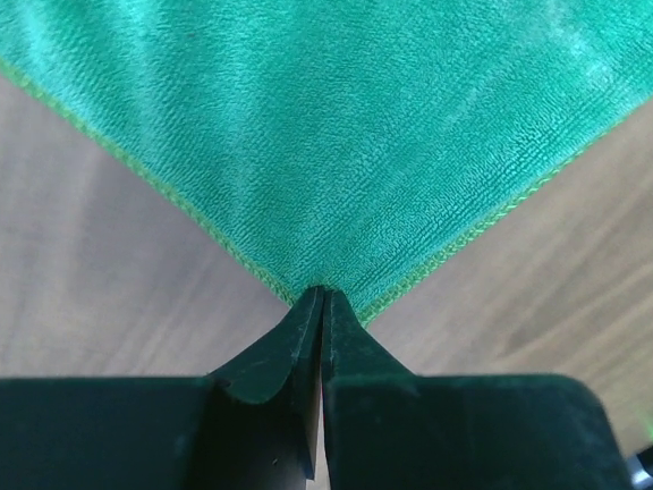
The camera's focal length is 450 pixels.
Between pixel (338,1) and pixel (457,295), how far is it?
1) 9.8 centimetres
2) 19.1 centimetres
1
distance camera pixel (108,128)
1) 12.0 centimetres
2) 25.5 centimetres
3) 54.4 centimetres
1
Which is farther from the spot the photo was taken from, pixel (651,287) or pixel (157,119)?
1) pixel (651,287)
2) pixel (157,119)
1
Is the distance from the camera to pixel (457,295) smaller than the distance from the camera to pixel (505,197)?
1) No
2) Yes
1
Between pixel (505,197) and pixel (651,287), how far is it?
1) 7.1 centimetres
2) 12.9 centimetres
1
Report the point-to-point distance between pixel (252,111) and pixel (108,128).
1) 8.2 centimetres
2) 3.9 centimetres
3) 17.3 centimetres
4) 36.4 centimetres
2
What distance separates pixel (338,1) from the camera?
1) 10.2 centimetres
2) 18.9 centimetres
1
